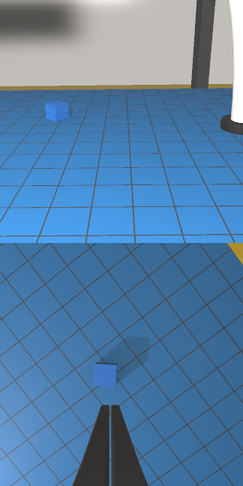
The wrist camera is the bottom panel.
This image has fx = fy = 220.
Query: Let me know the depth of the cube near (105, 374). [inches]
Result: Approx. 16 in.
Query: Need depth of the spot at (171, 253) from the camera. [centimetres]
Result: Approx. 44 cm.
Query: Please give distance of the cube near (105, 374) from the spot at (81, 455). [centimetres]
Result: Approx. 19 cm.
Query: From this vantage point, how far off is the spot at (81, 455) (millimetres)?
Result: Approx. 458 mm.
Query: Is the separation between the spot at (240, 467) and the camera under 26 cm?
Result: No.
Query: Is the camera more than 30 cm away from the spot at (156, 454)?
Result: Yes.
